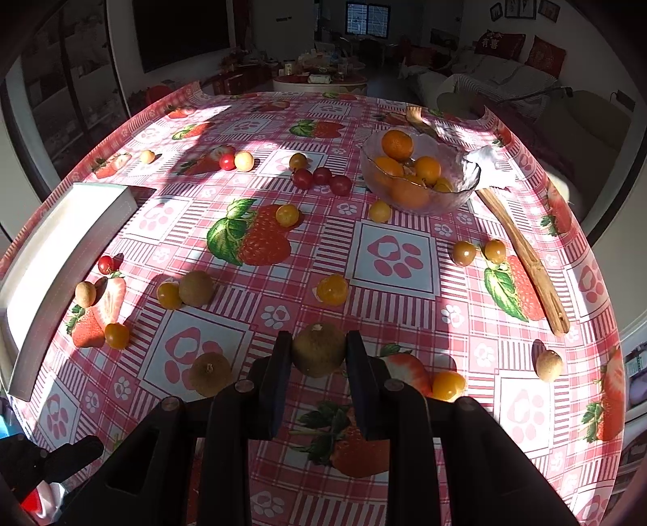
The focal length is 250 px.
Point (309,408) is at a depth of 13 cm.
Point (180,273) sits 19 cm from the camera.
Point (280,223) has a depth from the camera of 21 cm.
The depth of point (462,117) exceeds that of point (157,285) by 67 cm.
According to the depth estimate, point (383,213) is 21 cm from the camera.
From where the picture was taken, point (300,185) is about 24 cm away.
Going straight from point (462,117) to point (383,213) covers 114 cm.
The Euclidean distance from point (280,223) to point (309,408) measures 15 cm.
